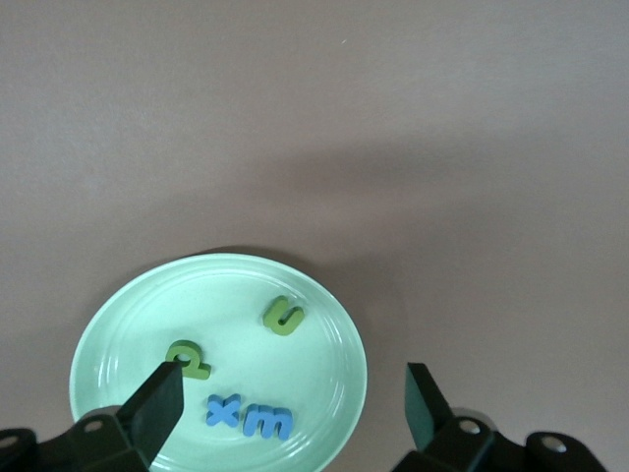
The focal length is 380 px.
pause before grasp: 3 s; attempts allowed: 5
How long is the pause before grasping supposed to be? 3 seconds
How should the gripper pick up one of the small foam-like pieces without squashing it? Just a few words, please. Pinch it gently by its sides.
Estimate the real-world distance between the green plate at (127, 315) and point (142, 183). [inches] 4 inches.
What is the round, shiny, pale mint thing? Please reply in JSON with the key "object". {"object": "plate"}
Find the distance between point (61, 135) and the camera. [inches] 9 inches.
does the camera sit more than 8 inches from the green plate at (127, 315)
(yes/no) Yes.
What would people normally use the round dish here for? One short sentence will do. It is normally used for serving or holding food.
